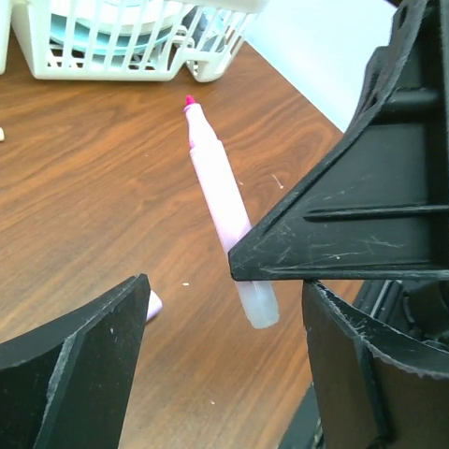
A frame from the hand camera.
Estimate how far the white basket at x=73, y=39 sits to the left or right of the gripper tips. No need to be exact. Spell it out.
seven inches to the left

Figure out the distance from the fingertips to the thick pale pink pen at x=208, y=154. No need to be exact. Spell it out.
two inches

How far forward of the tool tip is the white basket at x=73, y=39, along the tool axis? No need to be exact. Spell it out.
twelve inches

